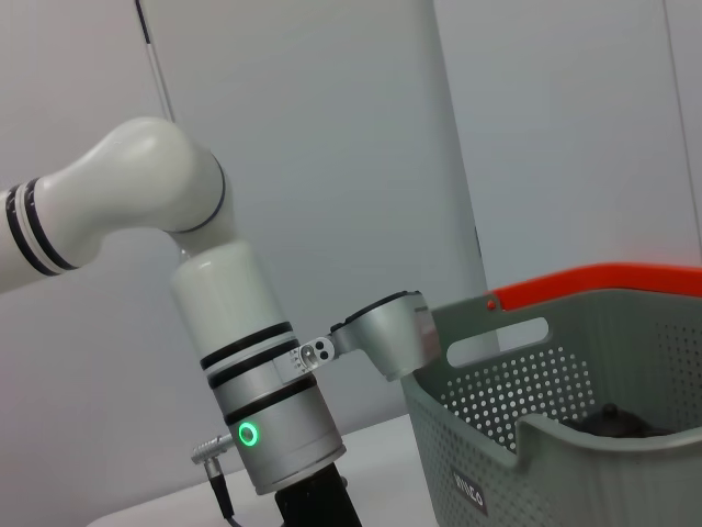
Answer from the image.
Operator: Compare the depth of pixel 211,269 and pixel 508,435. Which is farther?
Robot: Pixel 508,435
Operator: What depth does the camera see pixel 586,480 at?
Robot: 329 mm
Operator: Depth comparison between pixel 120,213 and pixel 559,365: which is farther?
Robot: Pixel 559,365
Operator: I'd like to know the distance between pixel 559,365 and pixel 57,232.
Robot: 482 mm
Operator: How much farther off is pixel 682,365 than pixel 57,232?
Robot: 154 mm
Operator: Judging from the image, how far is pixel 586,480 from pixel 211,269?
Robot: 271 mm
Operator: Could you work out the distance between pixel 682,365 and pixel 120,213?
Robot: 491 mm
